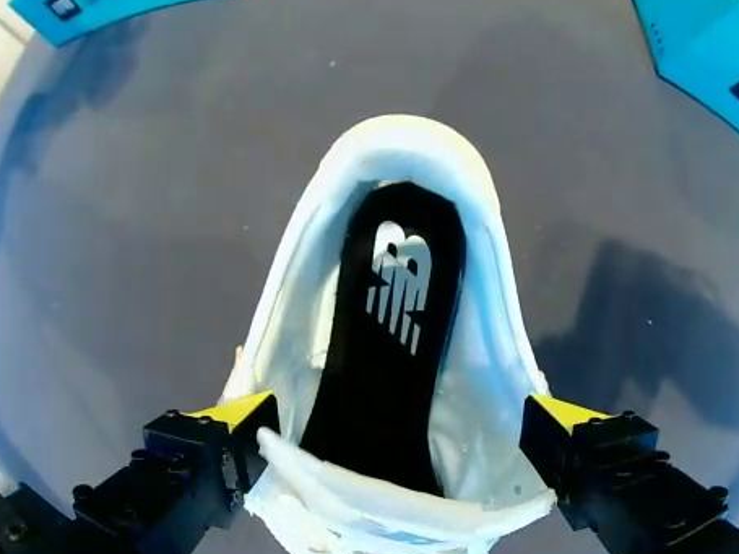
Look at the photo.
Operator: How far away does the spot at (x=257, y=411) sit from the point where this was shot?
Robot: Approximately 9.3 cm
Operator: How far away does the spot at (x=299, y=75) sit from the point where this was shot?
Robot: Approximately 21.2 cm
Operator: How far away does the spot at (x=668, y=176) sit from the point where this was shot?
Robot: Approximately 19.4 cm
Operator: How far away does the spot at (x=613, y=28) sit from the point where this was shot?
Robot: Approximately 20.5 cm
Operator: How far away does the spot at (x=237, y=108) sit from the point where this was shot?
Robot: Approximately 21.3 cm
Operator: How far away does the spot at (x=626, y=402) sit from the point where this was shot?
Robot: Approximately 18.6 cm
